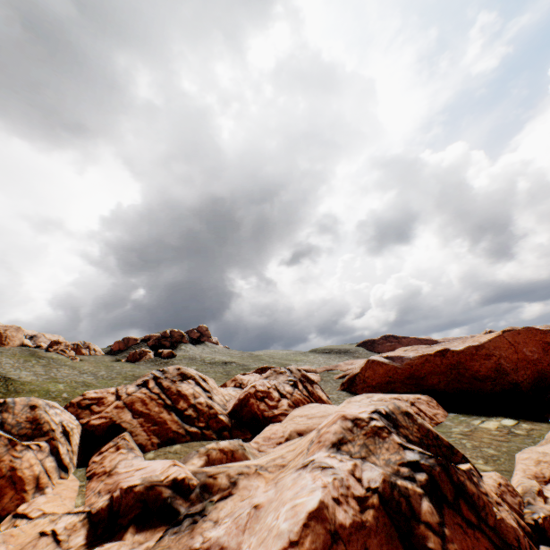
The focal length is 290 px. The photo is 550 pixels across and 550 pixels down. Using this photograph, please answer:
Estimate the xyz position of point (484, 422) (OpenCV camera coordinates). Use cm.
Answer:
(2324, 1650, 3206)

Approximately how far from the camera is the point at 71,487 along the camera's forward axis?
20296 mm

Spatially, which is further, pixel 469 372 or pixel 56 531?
pixel 469 372

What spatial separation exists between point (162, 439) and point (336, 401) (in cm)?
2582

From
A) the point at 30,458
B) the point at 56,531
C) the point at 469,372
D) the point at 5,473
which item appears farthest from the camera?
the point at 469,372

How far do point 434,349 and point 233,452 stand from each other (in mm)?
43856

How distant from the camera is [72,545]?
1468cm

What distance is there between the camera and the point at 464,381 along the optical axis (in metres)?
43.1

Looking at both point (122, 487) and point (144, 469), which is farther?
point (144, 469)

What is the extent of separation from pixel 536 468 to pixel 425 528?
45.5ft

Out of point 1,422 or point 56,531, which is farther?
point 1,422

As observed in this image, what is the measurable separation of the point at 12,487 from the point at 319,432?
19.7m

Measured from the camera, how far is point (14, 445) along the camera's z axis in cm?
1946

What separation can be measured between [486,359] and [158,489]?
44451 millimetres

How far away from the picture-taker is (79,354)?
73.6 m

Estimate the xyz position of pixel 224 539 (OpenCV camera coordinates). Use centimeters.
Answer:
(-219, 1158, 1251)

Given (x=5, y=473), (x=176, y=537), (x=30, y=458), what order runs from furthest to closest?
(x=30, y=458) → (x=5, y=473) → (x=176, y=537)

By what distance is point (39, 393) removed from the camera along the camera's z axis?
134ft

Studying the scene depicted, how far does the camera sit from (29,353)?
2434 inches

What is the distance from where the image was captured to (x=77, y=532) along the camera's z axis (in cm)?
1534

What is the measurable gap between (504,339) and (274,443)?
123ft

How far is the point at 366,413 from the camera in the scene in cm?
1691

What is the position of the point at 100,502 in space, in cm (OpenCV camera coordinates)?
(-1070, 1398, 1752)
